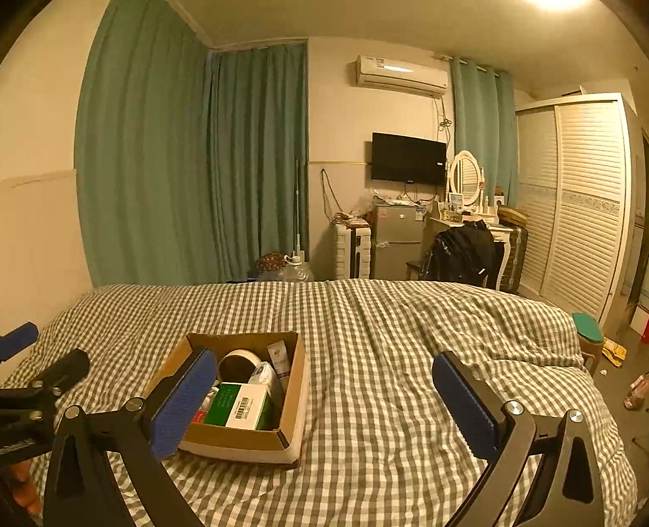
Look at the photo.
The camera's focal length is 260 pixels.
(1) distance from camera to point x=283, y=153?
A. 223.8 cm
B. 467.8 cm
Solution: A.
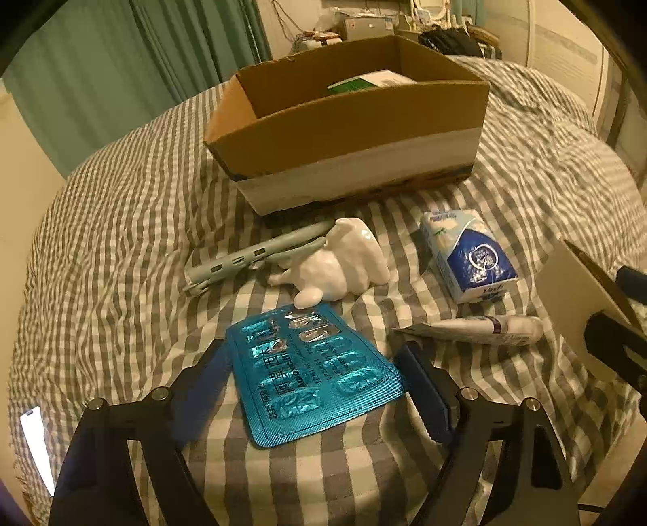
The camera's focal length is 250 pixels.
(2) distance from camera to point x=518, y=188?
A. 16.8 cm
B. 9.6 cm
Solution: A.
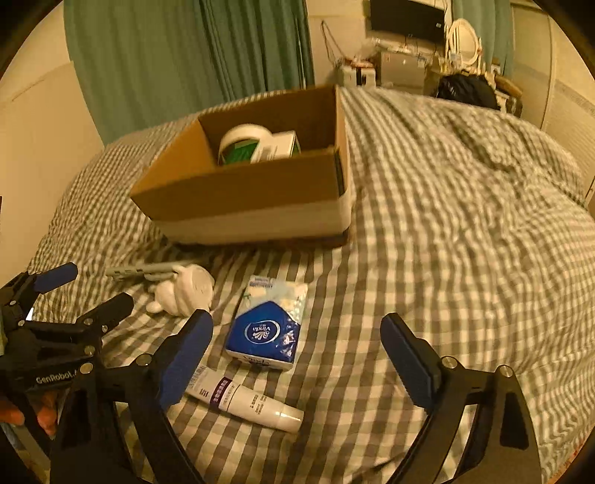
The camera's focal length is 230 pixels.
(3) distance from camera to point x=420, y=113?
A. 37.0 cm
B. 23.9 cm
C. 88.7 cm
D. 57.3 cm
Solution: A.
